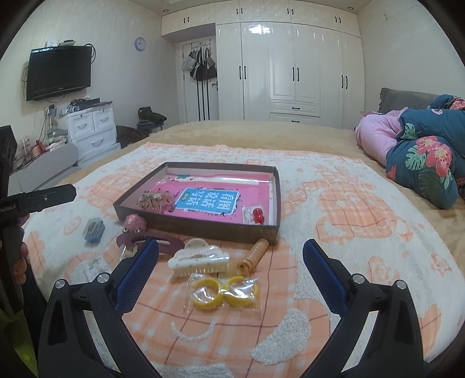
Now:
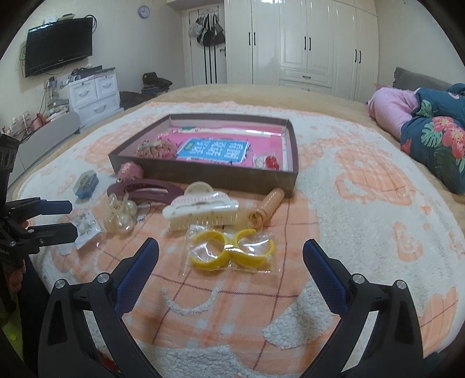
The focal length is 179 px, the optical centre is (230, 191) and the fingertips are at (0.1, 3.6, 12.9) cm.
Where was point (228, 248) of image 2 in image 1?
[221, 291]
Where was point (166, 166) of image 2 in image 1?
[167, 219]
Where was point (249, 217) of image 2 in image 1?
[237, 266]
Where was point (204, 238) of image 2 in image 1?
[202, 284]
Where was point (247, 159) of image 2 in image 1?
[237, 210]
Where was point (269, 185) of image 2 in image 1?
[255, 236]
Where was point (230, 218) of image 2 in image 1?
[222, 267]
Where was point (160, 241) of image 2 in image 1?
[166, 285]
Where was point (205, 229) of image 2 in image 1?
[202, 277]
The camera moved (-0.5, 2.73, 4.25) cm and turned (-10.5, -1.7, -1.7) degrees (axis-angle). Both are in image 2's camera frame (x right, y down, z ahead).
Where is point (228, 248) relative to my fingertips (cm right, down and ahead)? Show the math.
Match in image 1: (221, 291)
Lens distortion: too large to triangulate
Estimated depth: about 13.9 cm
Right of the camera: about -0.2 cm
Down from the camera: about 4.6 cm
Offset = (right, down, depth) - fingertips = (-0.2, 4.6, 13.9) - (0.1, 3.6, 12.9) = (-0.3, 1.0, 1.0) cm
Would the fingertips close on that exact spot? maybe
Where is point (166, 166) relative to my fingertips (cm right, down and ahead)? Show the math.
Match in image 1: (167, 219)
Lens distortion: too large to triangulate
Estimated depth: about 23.1 cm
Right of the camera: about -8.7 cm
Down from the camera: about -3.4 cm
Offset = (right, down, depth) - fingertips = (-8.7, -3.4, 23.1) - (0.1, 3.6, 12.9) = (-8.8, -7.0, 10.2) cm
Would the fingertips close on that exact spot? no
